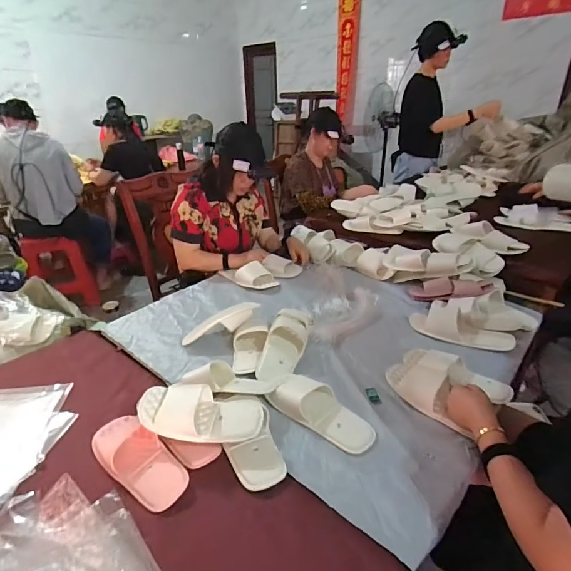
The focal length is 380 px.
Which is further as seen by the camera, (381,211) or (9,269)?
(9,269)

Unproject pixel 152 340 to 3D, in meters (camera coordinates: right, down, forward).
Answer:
(-0.352, 0.147, 1.006)

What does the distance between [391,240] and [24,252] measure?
200.8cm

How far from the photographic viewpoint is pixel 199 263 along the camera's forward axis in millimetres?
1314

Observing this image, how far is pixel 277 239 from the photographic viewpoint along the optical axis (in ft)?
4.821

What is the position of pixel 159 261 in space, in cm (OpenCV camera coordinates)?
(-54.4, -10.5, 164.8)

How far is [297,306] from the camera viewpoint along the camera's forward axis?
3.634 feet

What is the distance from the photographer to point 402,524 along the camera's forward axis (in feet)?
1.924

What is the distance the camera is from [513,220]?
129.3 cm

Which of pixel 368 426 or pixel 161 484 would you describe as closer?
pixel 161 484

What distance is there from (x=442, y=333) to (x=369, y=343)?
18.6 centimetres

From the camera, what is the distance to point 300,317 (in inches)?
39.96

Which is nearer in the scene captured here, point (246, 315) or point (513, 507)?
point (513, 507)

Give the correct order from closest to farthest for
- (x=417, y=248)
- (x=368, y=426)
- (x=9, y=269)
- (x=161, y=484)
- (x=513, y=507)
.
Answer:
1. (x=513, y=507)
2. (x=161, y=484)
3. (x=368, y=426)
4. (x=417, y=248)
5. (x=9, y=269)

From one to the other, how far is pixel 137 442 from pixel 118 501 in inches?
4.98

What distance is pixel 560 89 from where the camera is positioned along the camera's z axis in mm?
2176

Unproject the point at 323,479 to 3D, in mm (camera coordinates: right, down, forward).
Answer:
(65, 336, 657)

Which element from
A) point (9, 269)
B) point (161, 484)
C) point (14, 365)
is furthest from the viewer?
point (9, 269)

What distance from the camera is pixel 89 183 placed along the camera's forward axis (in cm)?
229.4

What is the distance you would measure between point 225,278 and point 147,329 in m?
0.327

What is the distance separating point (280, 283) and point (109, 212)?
1765mm

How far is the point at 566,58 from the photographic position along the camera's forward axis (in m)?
2.083

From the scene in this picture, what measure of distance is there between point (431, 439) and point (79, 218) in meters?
2.090
